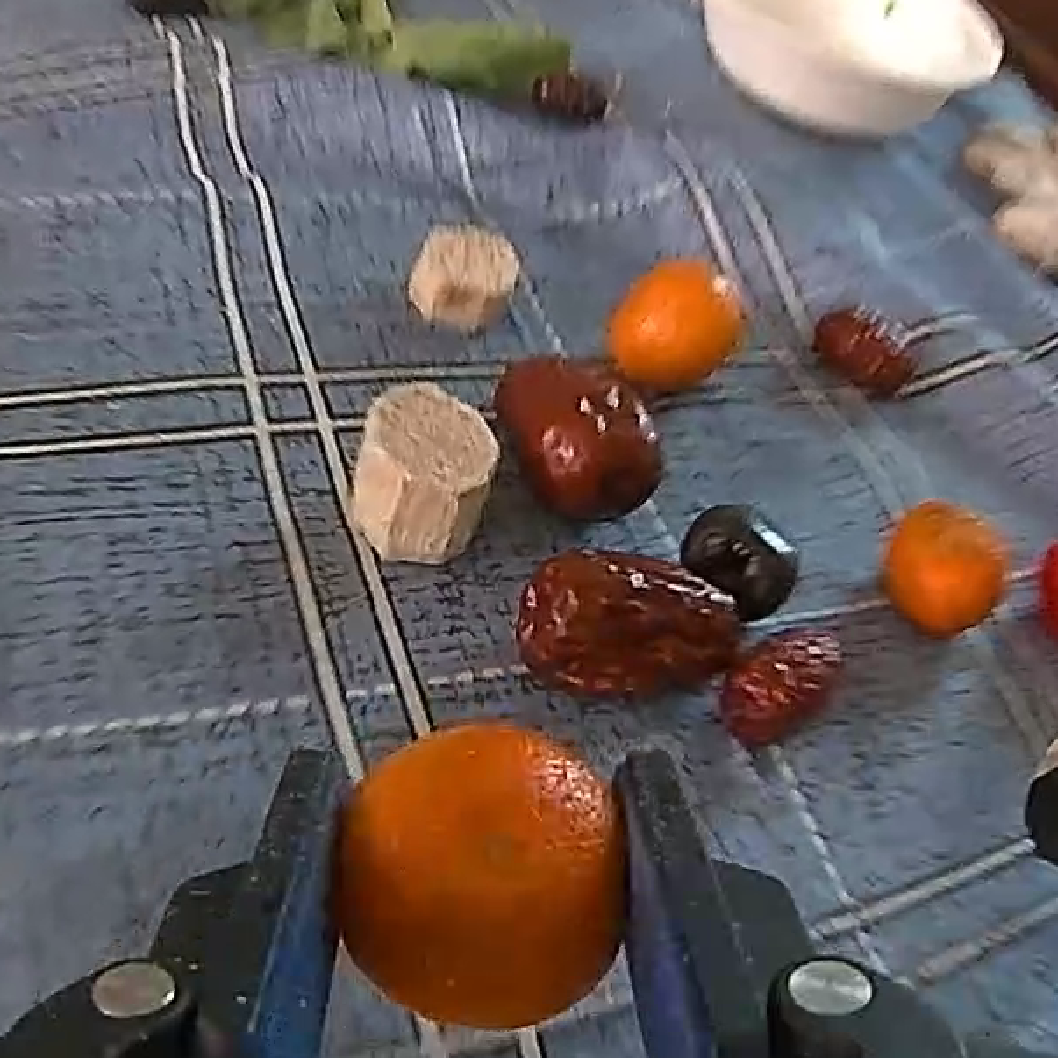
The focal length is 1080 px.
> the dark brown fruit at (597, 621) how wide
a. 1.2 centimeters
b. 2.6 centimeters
b.
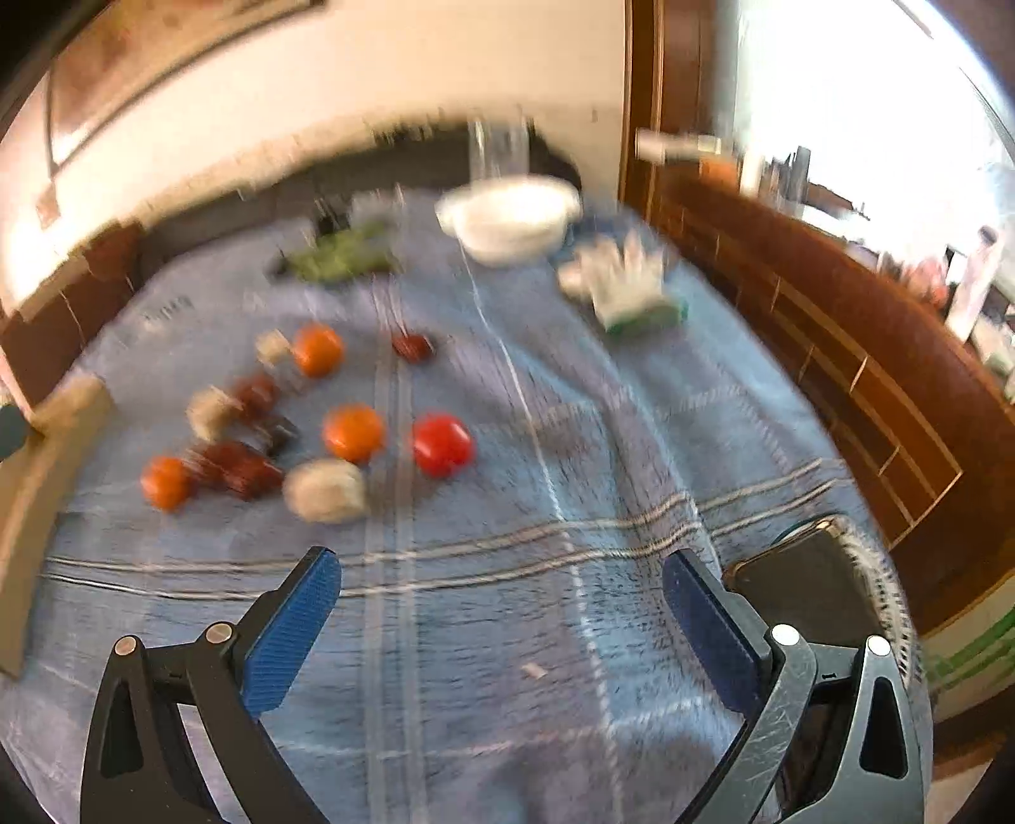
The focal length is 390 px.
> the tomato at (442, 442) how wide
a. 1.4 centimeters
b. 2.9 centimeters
b.
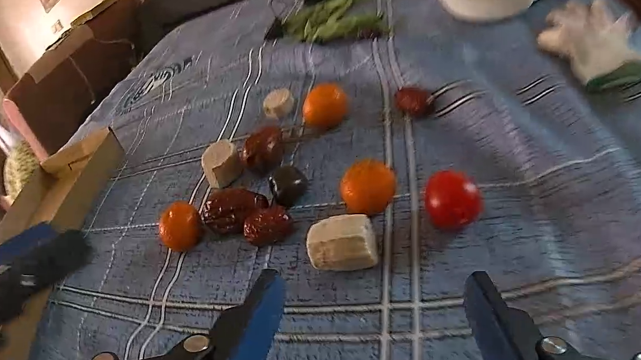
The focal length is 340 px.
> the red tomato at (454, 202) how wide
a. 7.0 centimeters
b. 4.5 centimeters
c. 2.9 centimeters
c.
